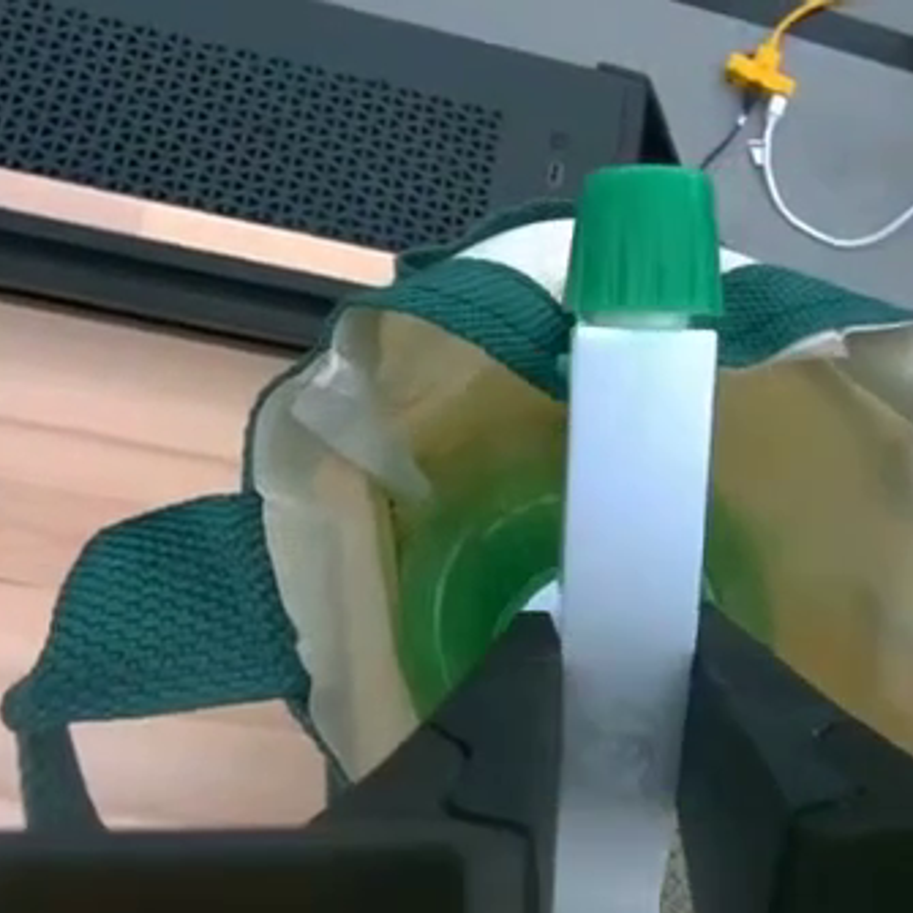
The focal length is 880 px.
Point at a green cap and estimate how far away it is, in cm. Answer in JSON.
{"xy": [644, 249], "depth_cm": 9.0}
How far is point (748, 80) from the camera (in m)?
1.341
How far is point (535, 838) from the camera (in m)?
0.063
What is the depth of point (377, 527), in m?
0.132
